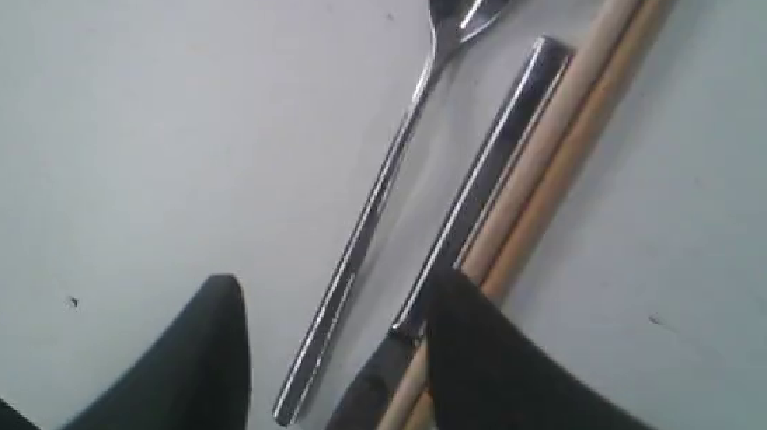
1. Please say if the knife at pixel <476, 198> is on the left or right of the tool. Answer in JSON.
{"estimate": "right"}
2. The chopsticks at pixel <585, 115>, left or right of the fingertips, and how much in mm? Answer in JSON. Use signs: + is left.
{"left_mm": -84}
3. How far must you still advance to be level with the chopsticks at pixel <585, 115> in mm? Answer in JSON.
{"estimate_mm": 106}
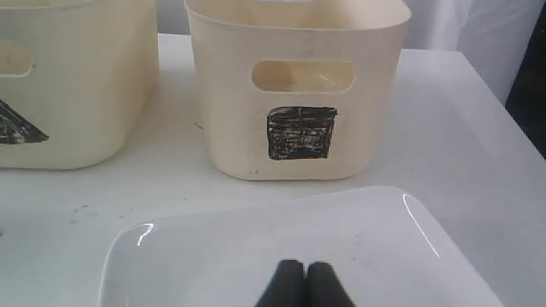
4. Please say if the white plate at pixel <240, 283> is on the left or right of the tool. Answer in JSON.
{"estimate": "left"}
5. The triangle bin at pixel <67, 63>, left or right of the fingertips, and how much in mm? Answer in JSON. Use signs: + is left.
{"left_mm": 170}
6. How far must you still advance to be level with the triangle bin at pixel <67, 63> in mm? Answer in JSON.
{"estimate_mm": 253}
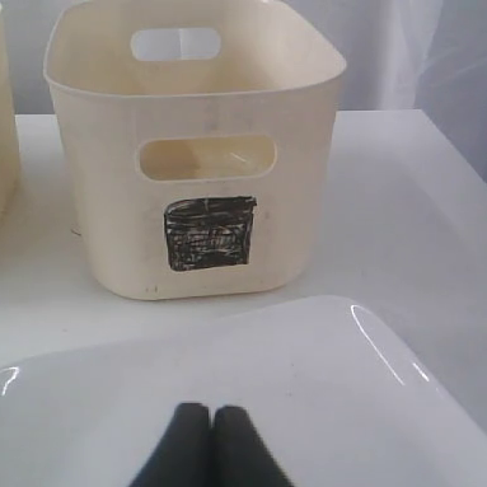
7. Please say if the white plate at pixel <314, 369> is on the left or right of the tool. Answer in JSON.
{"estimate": "right"}
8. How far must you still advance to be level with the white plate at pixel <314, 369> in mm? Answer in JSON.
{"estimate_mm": 228}
